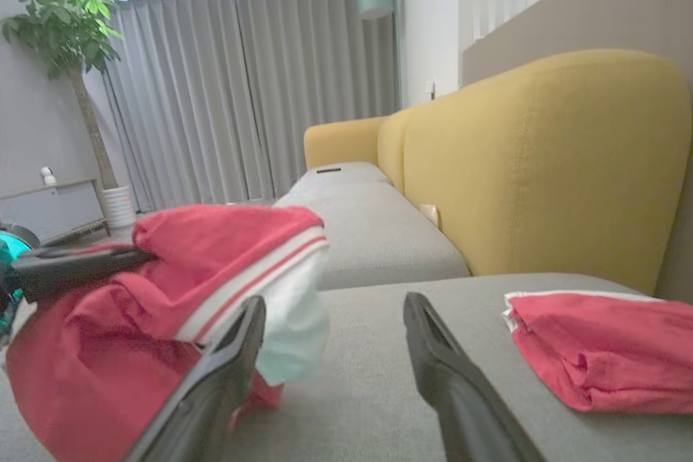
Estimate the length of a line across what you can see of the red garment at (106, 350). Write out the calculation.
Real size ≈ 17.3 cm
Edge pixels: (35, 435), (229, 206)
Apparent size = √((229 - 35)² + (435 - 206)²) = 300 px
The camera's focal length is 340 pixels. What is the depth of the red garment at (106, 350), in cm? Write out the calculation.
Depth = focal length × real size / apparent size = 340 × 17.3 / 300 = 19.6 cm
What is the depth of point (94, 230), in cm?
307.7
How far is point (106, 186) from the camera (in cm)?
327.1
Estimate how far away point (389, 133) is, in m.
1.975
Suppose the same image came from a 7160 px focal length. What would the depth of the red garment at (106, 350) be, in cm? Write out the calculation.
Depth = focal length × real size / apparent size = 7160 × 17.3 / 300 = 412.9 cm
